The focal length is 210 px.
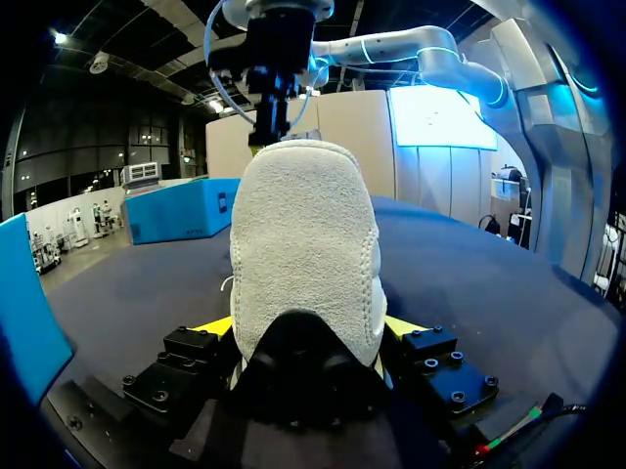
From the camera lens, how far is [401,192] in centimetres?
213.6

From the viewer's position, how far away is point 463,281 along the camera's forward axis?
0.605ft

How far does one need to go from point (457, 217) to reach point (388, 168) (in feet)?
3.677

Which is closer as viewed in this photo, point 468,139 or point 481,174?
point 468,139

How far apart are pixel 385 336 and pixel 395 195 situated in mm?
2306

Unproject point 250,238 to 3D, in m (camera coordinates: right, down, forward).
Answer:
(-0.026, 0.000, 0.085)

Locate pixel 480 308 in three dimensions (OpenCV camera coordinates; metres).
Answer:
(0.157, 0.064, 0.136)

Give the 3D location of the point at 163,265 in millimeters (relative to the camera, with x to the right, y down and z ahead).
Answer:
(-260, 46, 296)

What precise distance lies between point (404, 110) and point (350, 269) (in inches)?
88.48

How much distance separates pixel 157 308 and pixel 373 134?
2.339 meters

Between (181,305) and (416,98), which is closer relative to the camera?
(181,305)

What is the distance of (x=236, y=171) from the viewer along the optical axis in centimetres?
247.7

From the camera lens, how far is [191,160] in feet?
18.065

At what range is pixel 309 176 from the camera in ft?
0.275

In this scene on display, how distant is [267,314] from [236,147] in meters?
2.783

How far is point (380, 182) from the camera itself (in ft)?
7.015

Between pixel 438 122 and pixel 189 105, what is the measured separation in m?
6.829

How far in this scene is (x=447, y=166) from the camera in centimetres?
195.5

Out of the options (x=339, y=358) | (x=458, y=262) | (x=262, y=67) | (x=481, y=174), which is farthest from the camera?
(x=481, y=174)

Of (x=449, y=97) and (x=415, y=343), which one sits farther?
(x=449, y=97)

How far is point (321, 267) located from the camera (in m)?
0.082

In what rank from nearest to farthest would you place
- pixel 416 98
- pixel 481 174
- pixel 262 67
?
pixel 262 67 < pixel 416 98 < pixel 481 174

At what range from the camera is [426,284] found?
7.62 inches
